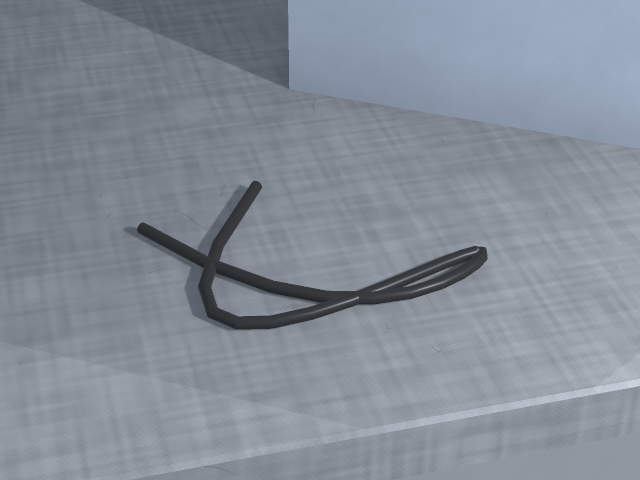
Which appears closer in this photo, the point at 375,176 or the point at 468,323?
the point at 468,323

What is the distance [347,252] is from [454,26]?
0.485 feet

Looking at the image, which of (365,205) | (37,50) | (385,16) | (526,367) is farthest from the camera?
(37,50)

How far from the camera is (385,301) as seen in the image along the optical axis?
57.3 centimetres

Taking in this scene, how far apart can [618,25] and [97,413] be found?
12.52 inches

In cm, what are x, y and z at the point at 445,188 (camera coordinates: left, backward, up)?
(-6.1, -65.2, 2.5)

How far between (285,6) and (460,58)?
172mm

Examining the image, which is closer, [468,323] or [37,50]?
[468,323]

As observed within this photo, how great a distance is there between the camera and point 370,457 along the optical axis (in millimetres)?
517

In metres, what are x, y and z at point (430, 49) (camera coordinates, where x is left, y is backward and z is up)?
(-0.057, -0.693, 0.099)

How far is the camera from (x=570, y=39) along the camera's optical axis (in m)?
0.664

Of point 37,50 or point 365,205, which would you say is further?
point 37,50

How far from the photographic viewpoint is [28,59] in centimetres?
76.5

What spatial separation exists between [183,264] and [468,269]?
12.7 cm

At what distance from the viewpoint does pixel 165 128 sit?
2.297ft

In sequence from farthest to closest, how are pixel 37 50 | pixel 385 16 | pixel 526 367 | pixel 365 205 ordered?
pixel 37 50 > pixel 385 16 > pixel 365 205 > pixel 526 367

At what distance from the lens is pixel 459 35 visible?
2.241 feet

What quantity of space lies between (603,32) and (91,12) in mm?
325

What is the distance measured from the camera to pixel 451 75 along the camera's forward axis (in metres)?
0.697

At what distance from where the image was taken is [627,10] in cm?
64.5

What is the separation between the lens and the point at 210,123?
0.705 meters

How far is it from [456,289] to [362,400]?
0.278 feet

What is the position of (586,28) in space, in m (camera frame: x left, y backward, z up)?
(-0.131, -0.658, 0.104)
